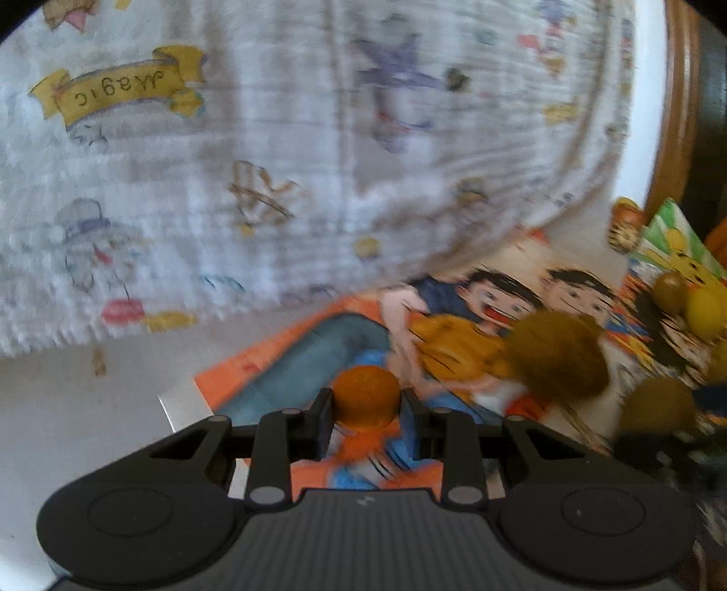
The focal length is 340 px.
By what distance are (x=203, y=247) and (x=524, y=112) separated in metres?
0.223

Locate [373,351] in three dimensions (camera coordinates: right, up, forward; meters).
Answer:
(0.004, -0.021, 0.204)

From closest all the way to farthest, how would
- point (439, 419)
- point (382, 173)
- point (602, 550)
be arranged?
point (602, 550), point (439, 419), point (382, 173)

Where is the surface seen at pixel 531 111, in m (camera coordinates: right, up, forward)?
(0.120, 0.150, 0.191)

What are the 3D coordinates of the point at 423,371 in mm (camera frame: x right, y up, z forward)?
(34, -32, 196)

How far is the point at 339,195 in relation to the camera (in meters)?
0.151

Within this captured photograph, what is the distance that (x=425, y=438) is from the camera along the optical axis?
0.329ft

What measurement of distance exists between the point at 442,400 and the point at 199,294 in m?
0.139

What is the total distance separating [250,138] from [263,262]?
0.194 feet

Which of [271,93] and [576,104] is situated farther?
[576,104]

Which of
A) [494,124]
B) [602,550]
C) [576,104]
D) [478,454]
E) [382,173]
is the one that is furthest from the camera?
[576,104]

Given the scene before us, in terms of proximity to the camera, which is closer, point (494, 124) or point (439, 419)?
point (439, 419)

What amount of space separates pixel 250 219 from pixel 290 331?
88mm

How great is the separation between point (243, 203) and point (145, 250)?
0.048m

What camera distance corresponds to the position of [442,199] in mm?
187

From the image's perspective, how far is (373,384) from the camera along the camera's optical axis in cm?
14.2

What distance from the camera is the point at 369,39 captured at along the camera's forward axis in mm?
113

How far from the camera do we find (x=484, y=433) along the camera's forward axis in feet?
0.301

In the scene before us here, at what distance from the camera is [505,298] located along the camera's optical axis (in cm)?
26.7

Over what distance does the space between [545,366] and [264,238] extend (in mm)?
156

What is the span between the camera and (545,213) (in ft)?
1.001

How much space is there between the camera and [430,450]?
101 mm

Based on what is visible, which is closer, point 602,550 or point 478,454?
point 602,550
